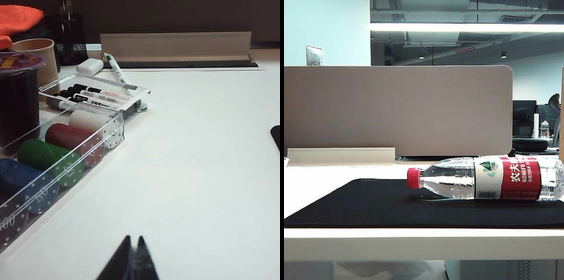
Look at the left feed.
Question: how far forward must the claw go to be level with the dark cup at [8, 96]
Answer: 216 millimetres.

Question: how much do we shift the wrist sideways to center the fingers on the dark cup at [8, 96]
Answer: Left 160 millimetres.

